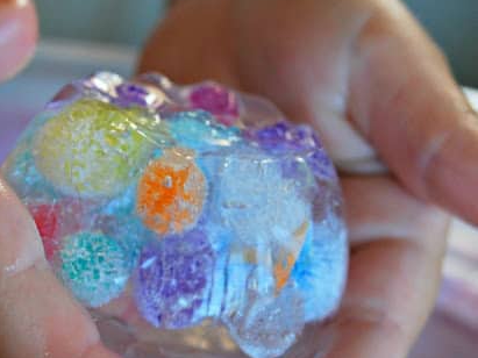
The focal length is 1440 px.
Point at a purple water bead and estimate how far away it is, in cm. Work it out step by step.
Pixel: (176, 280)
Opposite edges: (159, 327), (193, 229)
Span in the image = √((193 - 159)² + (327 - 229)²) = 104 px
True span ≈ 1.7 cm
Depth = focal length · true span / span in the image = 1440 · 1.7 / 104 = 23.5 cm
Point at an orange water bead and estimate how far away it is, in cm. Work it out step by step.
Pixel: (171, 192)
Opposite edges: (162, 234), (180, 149)
Span in the image = √((180 - 162)² + (234 - 149)²) = 87 px
True span ≈ 1.4 cm
Depth = focal length · true span / span in the image = 1440 · 1.4 / 87 = 23.2 cm
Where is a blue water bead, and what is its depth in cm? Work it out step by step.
Pixel: (258, 200)
Opposite edges: (225, 156), (291, 242)
Span in the image = √((291 - 225)² + (242 - 156)²) = 108 px
True span ≈ 1.8 cm
Depth = focal length · true span / span in the image = 1440 · 1.8 / 108 = 24.0 cm
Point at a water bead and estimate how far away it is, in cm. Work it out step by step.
Pixel: (95, 148)
Opposite edges: (35, 159), (164, 133)
Span in the image = √((164 - 35)² + (159 - 133)²) = 132 px
True span ≈ 2.2 cm
Depth = focal length · true span / span in the image = 1440 · 2.2 / 132 = 24.0 cm
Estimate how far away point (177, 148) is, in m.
0.238
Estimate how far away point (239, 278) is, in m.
0.235
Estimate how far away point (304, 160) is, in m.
0.250
